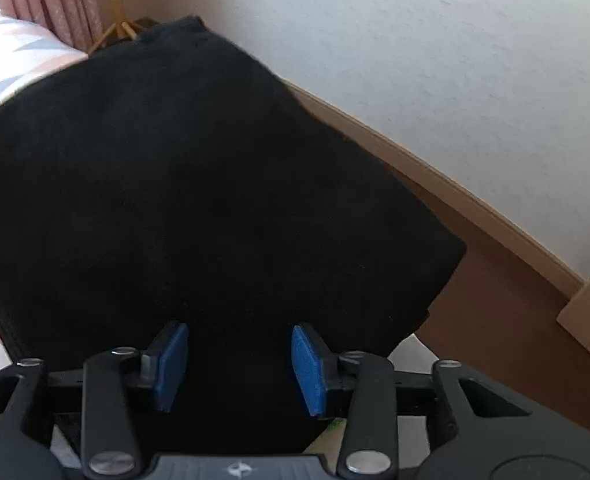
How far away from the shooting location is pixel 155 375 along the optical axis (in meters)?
0.09

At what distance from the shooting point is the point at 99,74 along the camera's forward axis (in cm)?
25.9

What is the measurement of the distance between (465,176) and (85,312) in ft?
3.84

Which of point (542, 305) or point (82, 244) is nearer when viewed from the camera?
point (82, 244)

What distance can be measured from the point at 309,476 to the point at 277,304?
0.12m

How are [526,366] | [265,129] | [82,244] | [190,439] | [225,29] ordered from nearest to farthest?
[190,439] → [82,244] → [265,129] → [526,366] → [225,29]

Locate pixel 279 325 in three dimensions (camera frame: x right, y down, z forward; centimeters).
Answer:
(-0.6, 3.5, 17.6)

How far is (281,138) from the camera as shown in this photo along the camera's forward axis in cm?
22.1

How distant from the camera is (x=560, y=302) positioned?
104.7cm

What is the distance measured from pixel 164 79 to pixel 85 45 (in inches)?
68.45

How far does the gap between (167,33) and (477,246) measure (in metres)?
1.08

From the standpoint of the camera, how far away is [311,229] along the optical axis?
19.6cm

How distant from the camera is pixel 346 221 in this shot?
0.20m

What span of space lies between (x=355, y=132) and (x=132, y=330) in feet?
4.27

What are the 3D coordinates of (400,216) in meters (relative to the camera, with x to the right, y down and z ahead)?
(0.050, -0.011, 0.204)

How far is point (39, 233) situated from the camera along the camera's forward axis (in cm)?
18.1

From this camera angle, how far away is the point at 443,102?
1082mm

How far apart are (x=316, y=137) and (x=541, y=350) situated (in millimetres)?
1024

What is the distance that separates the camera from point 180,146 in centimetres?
21.3

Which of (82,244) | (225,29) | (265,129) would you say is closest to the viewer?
(82,244)

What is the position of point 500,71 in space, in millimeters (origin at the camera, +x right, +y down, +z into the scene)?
(506, -400, 908)

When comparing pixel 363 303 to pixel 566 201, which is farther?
pixel 566 201

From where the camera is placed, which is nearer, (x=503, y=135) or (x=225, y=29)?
(x=503, y=135)
